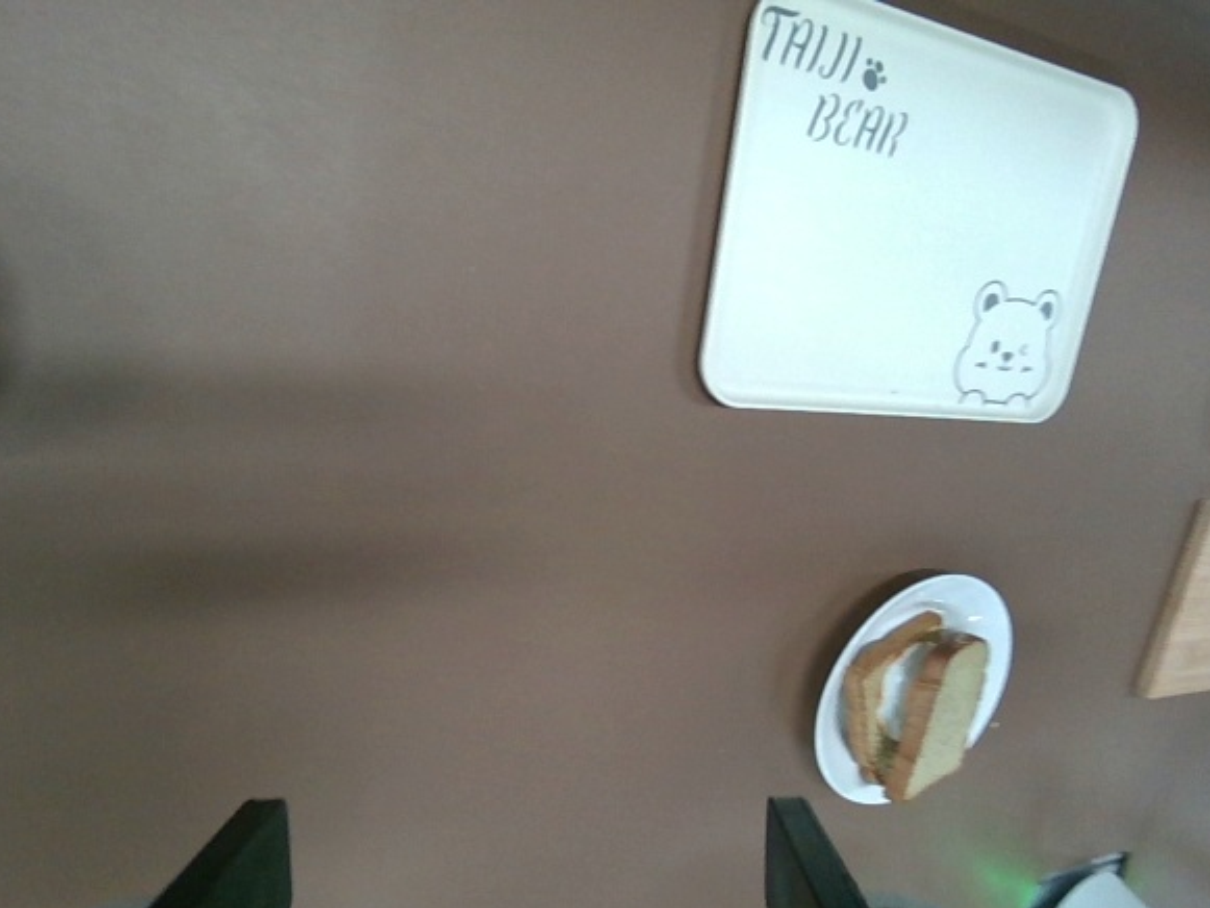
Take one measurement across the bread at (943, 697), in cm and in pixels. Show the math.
Physical size ~ 14.7 cm
Opposite edges: (912, 798), (964, 633)
Size in the image = sqrt((964 - 912)**2 + (798 - 633)**2) = 173 px
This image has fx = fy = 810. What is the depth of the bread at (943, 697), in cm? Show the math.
Depth = focal length * physical size / size in the image = 810 * 14.7 / 173 = 68.8 cm
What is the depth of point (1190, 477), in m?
0.85
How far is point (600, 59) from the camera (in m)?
0.46
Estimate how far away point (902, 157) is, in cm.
56.3
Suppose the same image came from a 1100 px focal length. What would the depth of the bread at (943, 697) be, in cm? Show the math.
Depth = focal length * physical size / size in the image = 1100 * 14.7 / 173 = 93.5 cm
